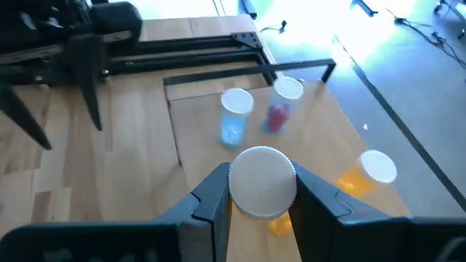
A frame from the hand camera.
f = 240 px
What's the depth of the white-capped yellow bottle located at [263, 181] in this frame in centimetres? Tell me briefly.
It's about 8.5 cm away.
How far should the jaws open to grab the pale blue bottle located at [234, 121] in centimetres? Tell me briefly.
Maybe 2.2 cm.
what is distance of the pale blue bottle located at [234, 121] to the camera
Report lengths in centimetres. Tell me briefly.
I'd estimate 19.7 cm.
